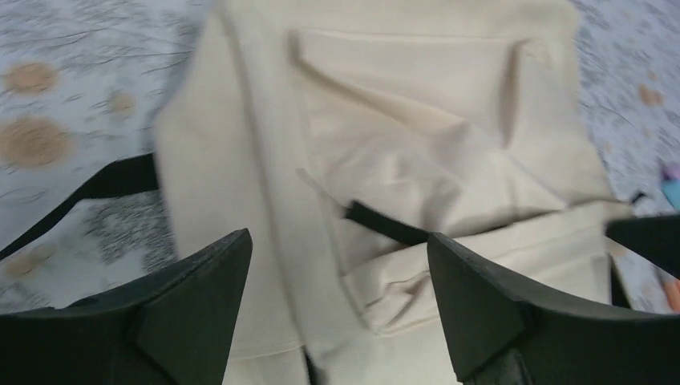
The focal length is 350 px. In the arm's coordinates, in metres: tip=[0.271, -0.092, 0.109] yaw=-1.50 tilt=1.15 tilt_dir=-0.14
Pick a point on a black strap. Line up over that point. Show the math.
Black strap: pixel (126, 178)
Spot straight below the gripper: (314, 244)
Error right in the image ≈ -0.093 m
Error up in the image ≈ 0.042 m
Image right, in the arm's axes = (cos(yaw), sin(yaw)) = (cos(-1.50), sin(-1.50)) = (0.071, -0.997)
Image up, in the arm's axes = (-sin(yaw), cos(yaw)) = (0.997, 0.071)
Move = error right × image right + error up × image up = -0.093 × (0.071, -0.997) + 0.042 × (0.997, 0.071) = (0.035, 0.096) m
New position = tip + move = (0.271, -0.092) + (0.035, 0.096) = (0.306, 0.004) m
Length of the move = √(0.035² + 0.096²) = 0.102 m
Lined up before moving (within 0.02 m)? 0.102 ≥ 0.02, so no
